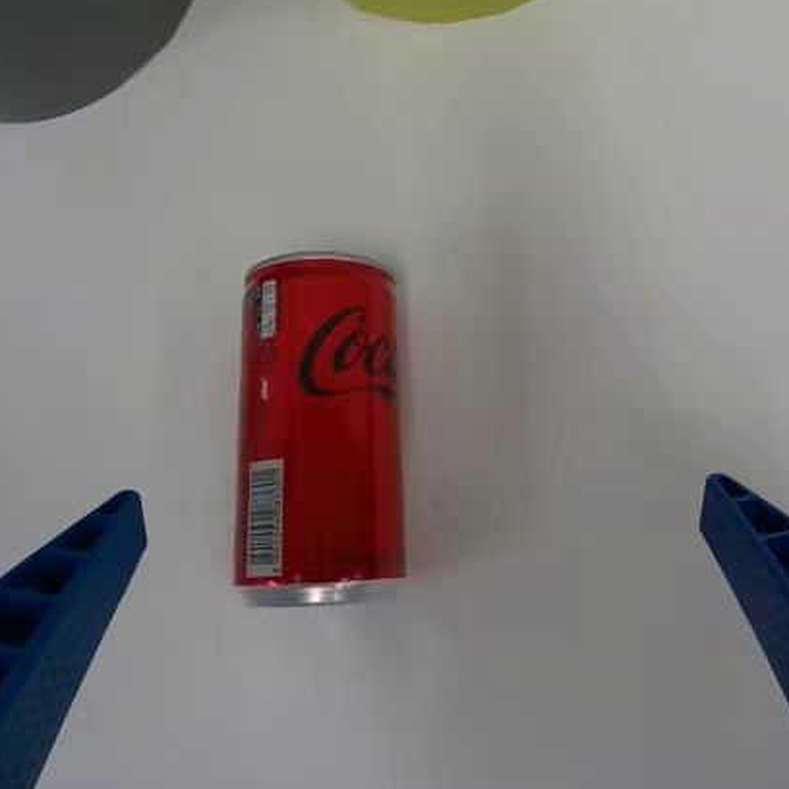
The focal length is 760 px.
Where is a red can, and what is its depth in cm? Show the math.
Pixel: (320, 488)
Edge pixels: (320, 254), (320, 602)
Apparent size = 602 - 254 = 348 px
Physical size ≈ 10.3 cm
Distance = focal length * physical size / apparent size = 760 * 10.3 / 348 = 22.5 cm
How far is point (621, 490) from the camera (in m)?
0.248
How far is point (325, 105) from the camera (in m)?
0.324
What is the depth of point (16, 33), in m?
0.303
